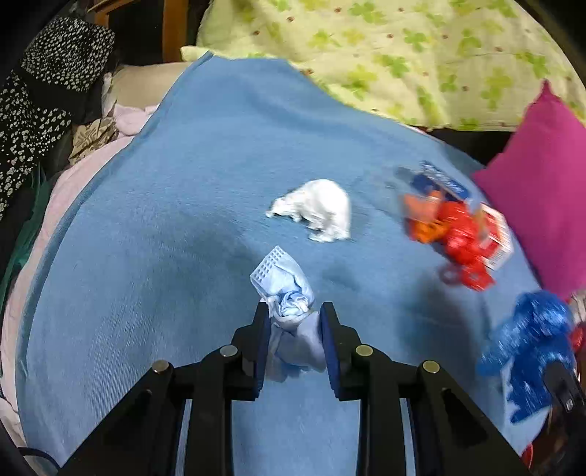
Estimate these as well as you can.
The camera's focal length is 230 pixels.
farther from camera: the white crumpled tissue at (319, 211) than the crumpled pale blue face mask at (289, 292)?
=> yes
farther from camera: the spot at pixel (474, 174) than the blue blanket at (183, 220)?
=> yes
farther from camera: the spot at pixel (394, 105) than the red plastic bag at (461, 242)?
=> yes
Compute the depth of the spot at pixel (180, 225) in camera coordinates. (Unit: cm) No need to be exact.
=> 19cm
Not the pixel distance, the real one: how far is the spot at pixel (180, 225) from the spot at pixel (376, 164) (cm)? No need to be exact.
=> 28cm
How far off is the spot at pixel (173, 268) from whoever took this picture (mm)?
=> 169mm
